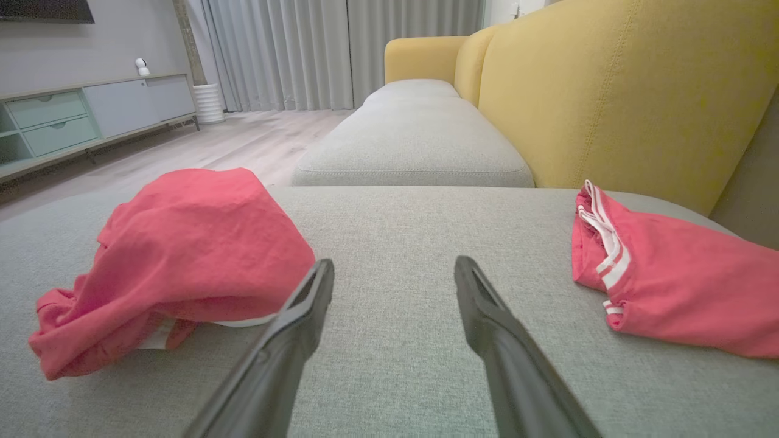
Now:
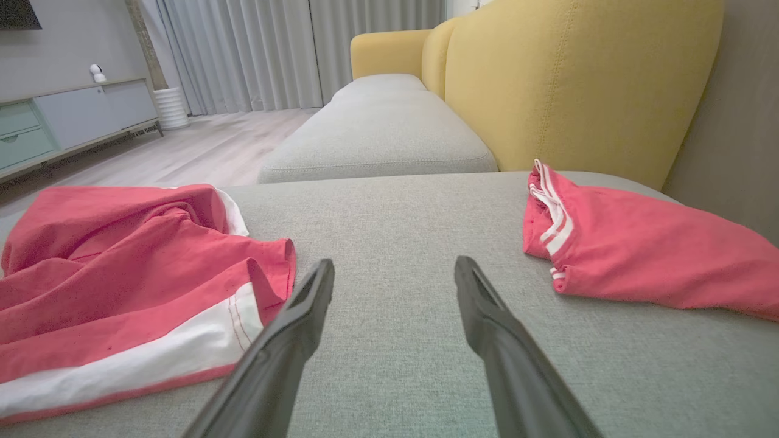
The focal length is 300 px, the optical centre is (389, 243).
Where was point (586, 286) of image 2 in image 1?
[647, 325]
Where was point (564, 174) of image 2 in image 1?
[614, 197]
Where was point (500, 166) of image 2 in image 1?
[537, 181]
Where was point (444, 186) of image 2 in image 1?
[484, 201]
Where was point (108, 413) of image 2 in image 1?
[144, 419]
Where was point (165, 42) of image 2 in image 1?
[207, 39]
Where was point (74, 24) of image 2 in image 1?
[123, 18]
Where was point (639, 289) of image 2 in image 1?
[704, 333]
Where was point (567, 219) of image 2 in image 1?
[623, 249]
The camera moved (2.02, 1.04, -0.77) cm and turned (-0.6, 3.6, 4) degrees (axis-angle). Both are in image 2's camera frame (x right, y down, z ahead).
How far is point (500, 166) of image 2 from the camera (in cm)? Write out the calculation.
In image 1: (537, 181)
Lens distortion: small
With the camera's turn undone = (537, 181) rotated by (0.6, -3.6, -4) degrees = (510, 170)
Disparity in x = 510 - 500 = 10 px
Pixels from centre = 510 - 389 = 121 px
Depth = (focal length * move right - pixels from centre * move ahead) / disparity = (300 * 2.02 - 121 * (-0.77)) / 10 = (606 - (-93.17)) / 10 = 699.17 / 10 = 69.9 cm
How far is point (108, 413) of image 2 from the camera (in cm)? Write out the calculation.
In image 1: (144, 419)
Lens distortion: too large to triangulate
Depth: about 17.0 cm
